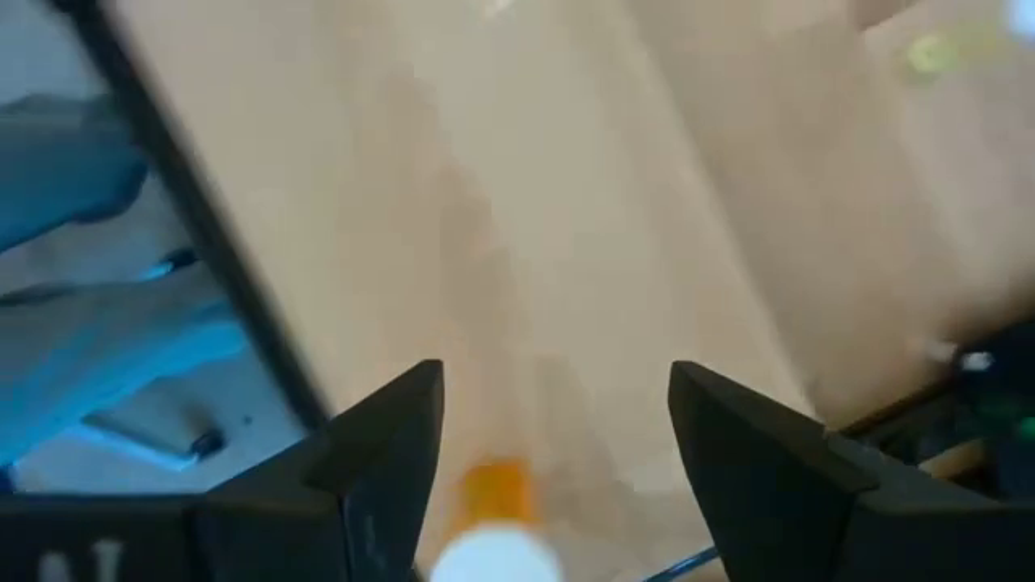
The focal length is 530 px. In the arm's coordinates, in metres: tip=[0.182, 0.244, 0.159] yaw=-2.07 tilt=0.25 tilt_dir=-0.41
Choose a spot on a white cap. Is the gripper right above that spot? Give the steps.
White cap: pixel (497, 555)
Where the gripper would land: (544, 300)
Error right in the image ≈ -0.017 m
Error up in the image ≈ -0.078 m
Image right, in the arm's axes = (cos(yaw), sin(yaw)) = (cos(-2.07), sin(-2.07)) = (-0.479, -0.878)
Image up, in the arm's axes = (-sin(yaw), cos(yaw)) = (0.878, -0.479)
Move = error right × image right + error up × image up = -0.017 × (-0.479, -0.878) + (-0.078) × (0.878, -0.479) = (-0.060, 0.052) m
Goal = tip + move = (0.182, 0.244) + (-0.060, 0.052) = (0.122, 0.296) m
Distance to move = √((-0.060)² + 0.052²) = 0.079 m
Lined up (within 0.02 m)? 0.079 ≥ 0.02, so no
